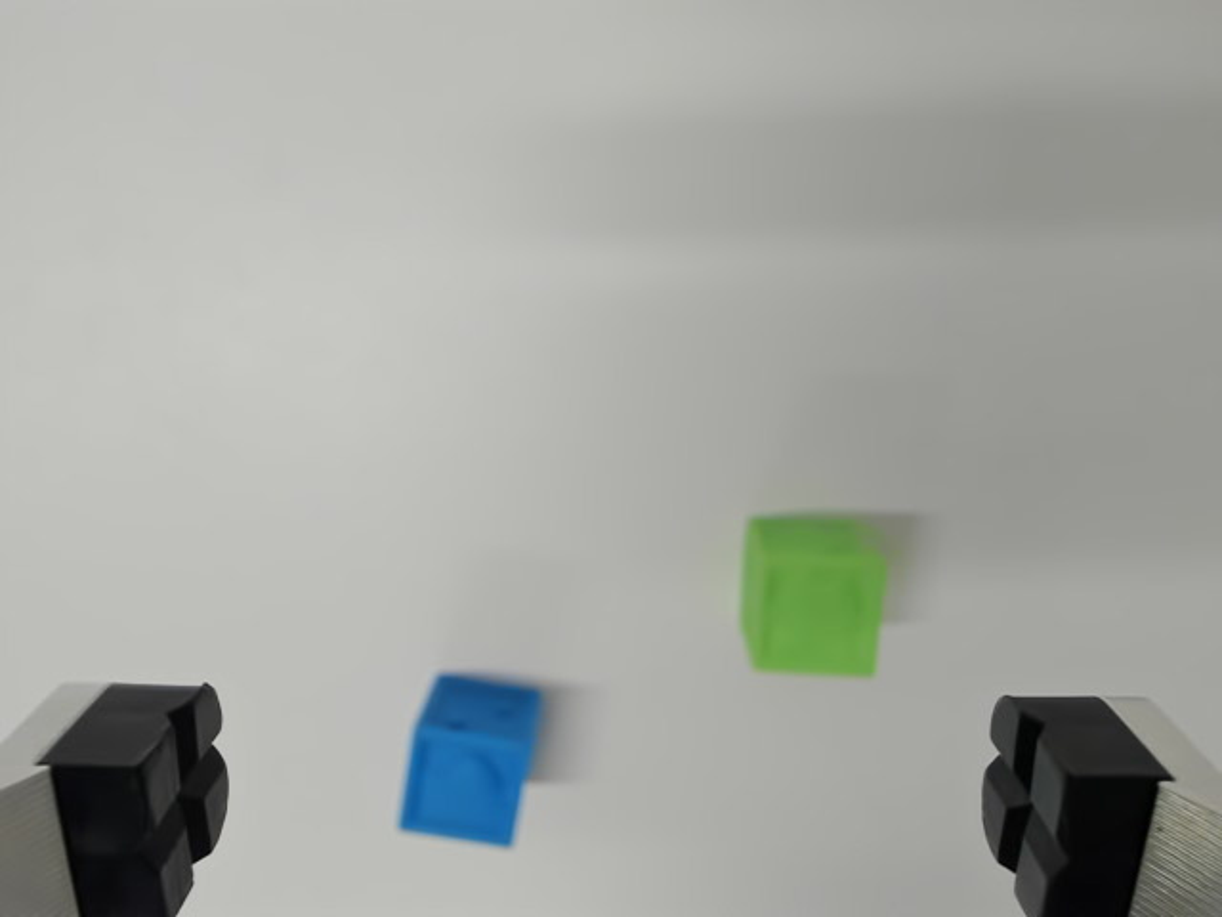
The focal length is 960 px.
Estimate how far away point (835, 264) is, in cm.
43.4
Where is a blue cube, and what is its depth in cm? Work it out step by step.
Location: (470, 757)
Edges: (412, 747), (530, 769)
Apparent size = √((530 − 412)² + (769 − 747)²) = 120 px
Physical size ≈ 5.5 cm
Distance from the camera = focal length × physical size ÷ apparent size = 960 × 5.5 ÷ 120 = 44.0 cm
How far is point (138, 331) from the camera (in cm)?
44.6
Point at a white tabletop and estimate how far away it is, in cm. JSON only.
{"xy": [573, 287], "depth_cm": 43.8}
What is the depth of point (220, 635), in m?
0.484
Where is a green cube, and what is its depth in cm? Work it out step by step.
Location: (814, 593)
Edges: (813, 518), (813, 675)
Apparent size = 675 − 518 = 157 px
Physical size ≈ 7.2 cm
Distance from the camera = focal length × physical size ÷ apparent size = 960 × 7.2 ÷ 157 = 44.0 cm
